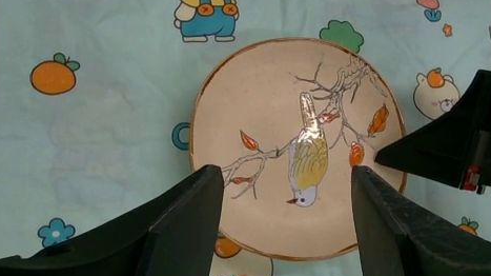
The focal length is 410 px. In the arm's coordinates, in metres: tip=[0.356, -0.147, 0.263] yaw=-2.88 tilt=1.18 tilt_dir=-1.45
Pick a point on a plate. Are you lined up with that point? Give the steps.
Plate: at (293, 111)
Where the gripper would land if lowered vertically: (211, 215)
Error right in the image ≈ 0.067 m
Error up in the image ≈ 0.094 m
Image right, in the arm's axes = (cos(yaw), sin(yaw)) = (cos(-2.88), sin(-2.88)) = (-0.966, -0.259)
Image up, in the arm's axes = (-sin(yaw), cos(yaw)) = (0.259, -0.966)
Move = error right × image right + error up × image up = 0.067 × (-0.966, -0.259) + 0.094 × (0.259, -0.966) = (-0.040, -0.108) m
Target = tip + move = (0.356, -0.147) + (-0.040, -0.108) = (0.316, -0.255) m
Distance to move = √((-0.040)² + (-0.108)²) = 0.115 m
Lined up (within 0.02 m)? 0.115 ≥ 0.02, so no
